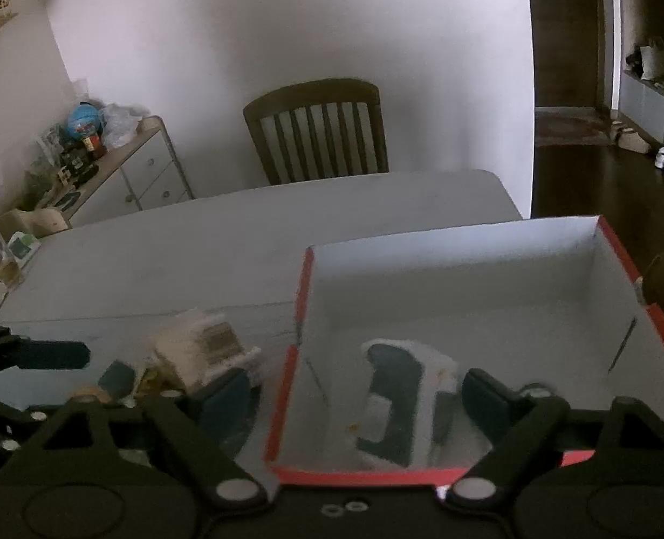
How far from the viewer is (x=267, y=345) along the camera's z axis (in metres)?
0.442

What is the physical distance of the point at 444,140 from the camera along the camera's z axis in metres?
1.290

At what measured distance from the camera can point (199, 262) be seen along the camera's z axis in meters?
0.602

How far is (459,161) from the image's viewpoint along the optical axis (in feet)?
4.368

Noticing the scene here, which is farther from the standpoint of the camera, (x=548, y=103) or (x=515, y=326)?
(x=548, y=103)

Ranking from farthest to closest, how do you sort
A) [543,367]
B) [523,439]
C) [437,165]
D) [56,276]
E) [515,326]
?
[437,165], [56,276], [515,326], [543,367], [523,439]

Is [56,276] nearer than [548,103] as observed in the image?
Yes

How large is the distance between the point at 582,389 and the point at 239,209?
596mm

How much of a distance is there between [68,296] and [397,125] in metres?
1.093

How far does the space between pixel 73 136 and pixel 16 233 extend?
559mm

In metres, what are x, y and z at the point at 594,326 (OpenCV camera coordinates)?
(0.263, 0.056, 0.340)

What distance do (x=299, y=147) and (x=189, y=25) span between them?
591 mm

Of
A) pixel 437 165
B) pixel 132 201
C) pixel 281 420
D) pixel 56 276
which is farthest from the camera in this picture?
pixel 437 165

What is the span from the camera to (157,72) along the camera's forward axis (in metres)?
1.208

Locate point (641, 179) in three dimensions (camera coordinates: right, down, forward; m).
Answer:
(1.722, -0.530, 1.733)

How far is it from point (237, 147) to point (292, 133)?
0.221 m

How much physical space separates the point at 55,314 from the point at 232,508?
0.736 metres

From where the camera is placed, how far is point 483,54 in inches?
42.08

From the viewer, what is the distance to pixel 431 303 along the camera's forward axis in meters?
0.405

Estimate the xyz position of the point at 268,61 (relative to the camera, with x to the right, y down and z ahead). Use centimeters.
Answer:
(-21.4, -67.5, 117.2)

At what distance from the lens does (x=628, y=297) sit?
0.865 feet

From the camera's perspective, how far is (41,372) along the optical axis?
19.36 inches

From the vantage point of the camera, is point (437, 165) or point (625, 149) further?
point (625, 149)
